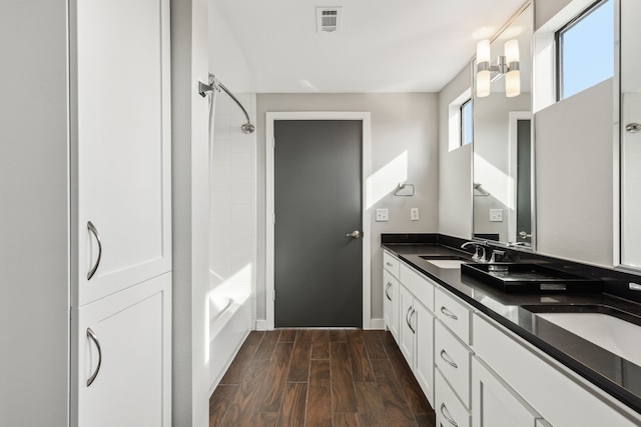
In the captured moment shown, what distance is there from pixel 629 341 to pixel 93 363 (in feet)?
5.08

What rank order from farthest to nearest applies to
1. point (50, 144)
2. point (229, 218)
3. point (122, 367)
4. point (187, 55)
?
point (229, 218) > point (187, 55) > point (122, 367) > point (50, 144)

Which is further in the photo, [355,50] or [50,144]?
[355,50]

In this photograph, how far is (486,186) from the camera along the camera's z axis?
242 centimetres

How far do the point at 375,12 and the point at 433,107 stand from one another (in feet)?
5.43

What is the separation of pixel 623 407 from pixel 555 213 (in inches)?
49.8

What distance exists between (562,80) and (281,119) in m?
2.36

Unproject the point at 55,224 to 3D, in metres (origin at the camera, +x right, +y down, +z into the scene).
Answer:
(-0.64, 0.03, 0.82)

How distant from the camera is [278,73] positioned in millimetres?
2926

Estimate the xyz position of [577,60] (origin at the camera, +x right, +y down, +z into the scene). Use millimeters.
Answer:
(1204, -718, 1590)

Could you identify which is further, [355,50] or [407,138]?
[407,138]

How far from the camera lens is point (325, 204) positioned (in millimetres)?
3412

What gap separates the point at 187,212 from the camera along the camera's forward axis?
52.3 inches

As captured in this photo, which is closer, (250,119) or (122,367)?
(122,367)

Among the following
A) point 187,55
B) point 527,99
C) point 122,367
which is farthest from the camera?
point 527,99

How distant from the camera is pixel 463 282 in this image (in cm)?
160

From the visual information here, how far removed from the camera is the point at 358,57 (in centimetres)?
261

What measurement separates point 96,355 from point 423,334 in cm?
173

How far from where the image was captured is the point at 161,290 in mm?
1249

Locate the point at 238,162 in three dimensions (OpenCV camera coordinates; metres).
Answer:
(-0.78, -0.49, 3.24)

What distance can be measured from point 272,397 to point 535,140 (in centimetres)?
219

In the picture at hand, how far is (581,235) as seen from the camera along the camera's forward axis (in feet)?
5.04

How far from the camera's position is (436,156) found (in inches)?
136
